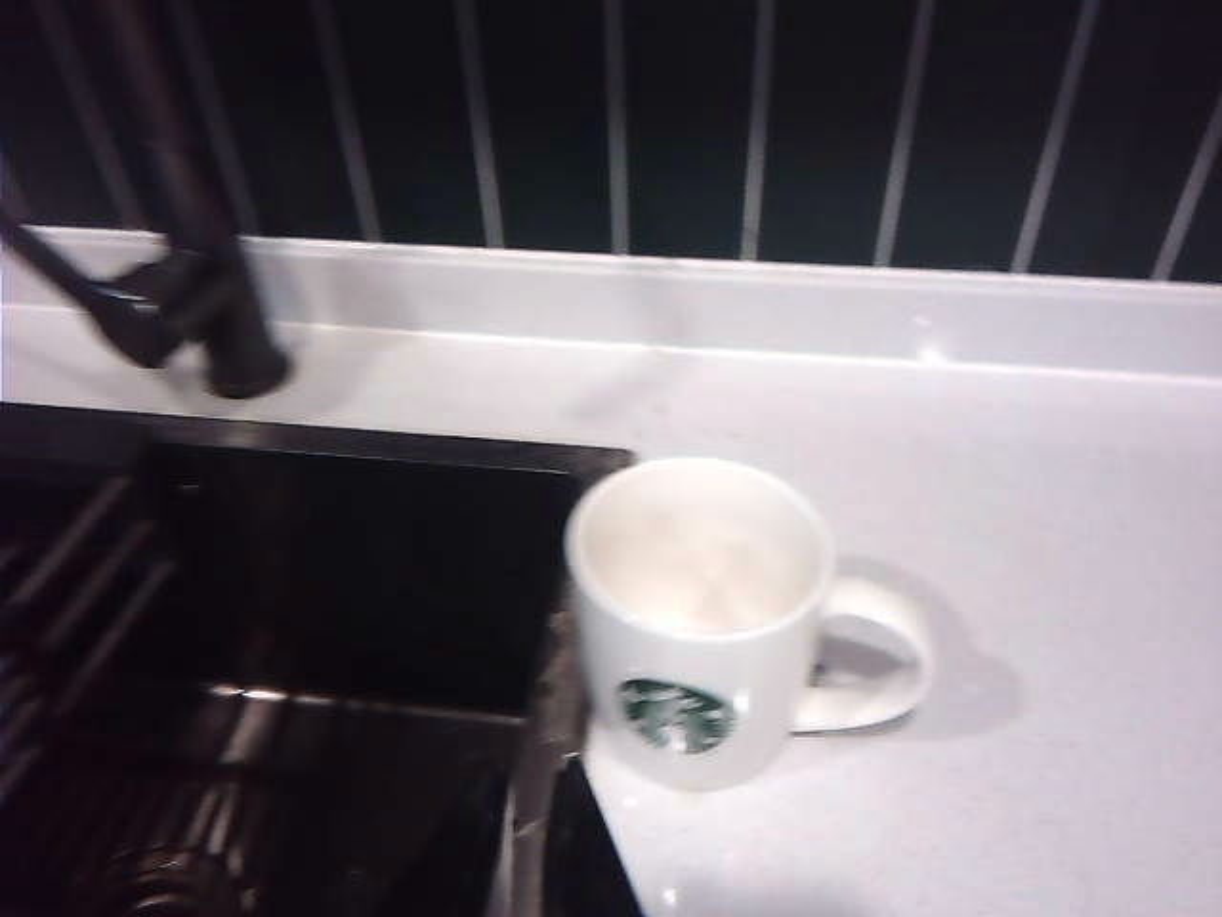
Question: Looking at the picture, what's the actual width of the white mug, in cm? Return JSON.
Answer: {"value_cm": 9.4}

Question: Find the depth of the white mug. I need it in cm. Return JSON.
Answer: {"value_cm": 32.7}

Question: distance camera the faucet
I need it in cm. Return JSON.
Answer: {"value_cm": 44.5}

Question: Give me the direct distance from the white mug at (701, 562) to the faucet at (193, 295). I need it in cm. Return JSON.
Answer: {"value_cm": 30.1}

